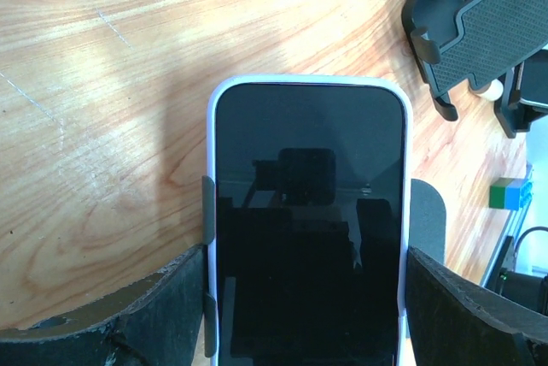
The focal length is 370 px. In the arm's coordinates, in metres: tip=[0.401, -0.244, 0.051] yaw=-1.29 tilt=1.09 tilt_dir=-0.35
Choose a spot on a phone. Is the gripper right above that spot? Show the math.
Phone: pixel (310, 132)
Where the gripper would land: (307, 251)
Error right in the image ≈ -0.013 m
Error up in the image ≈ 0.045 m
Image right, in the arm's axes = (cos(yaw), sin(yaw)) = (cos(-1.29), sin(-1.29)) = (0.277, -0.961)
Image up, in the arm's axes = (-sin(yaw), cos(yaw)) = (0.961, 0.277)
Move = error right * image right + error up * image up = -0.013 * (0.277, -0.961) + 0.045 * (0.961, 0.277) = (0.040, 0.025) m
Goal = tip + move = (0.401, -0.244) + (0.040, 0.025) = (0.441, -0.219) m
Distance to move = sqrt(0.040^2 + 0.025^2) = 0.047 m
Lined up (within 0.02 m)? 0.047 >= 0.02, so no
